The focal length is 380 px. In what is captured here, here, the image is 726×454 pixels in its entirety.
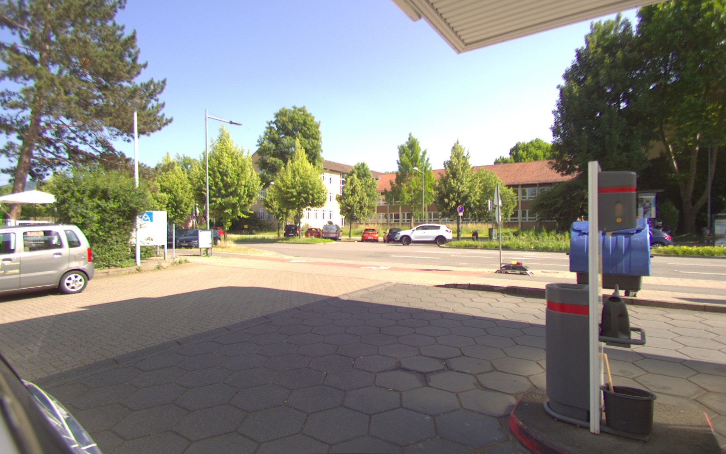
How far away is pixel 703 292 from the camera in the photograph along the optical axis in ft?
27.7

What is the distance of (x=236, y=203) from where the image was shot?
86.9ft

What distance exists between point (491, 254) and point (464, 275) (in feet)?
34.3

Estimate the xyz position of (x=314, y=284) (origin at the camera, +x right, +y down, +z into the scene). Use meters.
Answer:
(-1.07, 1.41, 9.32)

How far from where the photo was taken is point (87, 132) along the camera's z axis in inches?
717

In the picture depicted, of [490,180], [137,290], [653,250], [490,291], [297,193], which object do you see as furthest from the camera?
[490,180]

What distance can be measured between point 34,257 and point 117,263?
422cm

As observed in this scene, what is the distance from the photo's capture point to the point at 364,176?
66.0m

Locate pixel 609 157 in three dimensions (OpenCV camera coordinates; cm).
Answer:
(2059, -537, 3083)

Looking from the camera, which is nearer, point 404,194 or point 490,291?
point 490,291

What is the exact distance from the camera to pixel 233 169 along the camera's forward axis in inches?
1042

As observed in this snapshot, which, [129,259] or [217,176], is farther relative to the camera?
[217,176]

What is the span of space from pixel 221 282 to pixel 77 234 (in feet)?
13.7

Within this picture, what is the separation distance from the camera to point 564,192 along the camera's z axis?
42075 mm

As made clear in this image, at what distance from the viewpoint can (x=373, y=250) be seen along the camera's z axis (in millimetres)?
25561

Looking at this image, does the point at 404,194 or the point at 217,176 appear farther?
the point at 404,194

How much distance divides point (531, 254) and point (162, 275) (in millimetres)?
18191

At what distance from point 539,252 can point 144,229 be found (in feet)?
66.2

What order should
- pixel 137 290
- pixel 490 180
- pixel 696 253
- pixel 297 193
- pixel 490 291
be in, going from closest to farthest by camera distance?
pixel 490 291 < pixel 137 290 < pixel 696 253 < pixel 297 193 < pixel 490 180

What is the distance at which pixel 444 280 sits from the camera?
32.9 ft

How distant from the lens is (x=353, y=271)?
494 inches

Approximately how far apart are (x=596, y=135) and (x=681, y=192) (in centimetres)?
1060

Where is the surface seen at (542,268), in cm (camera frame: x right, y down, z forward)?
(736, 166, 1502)
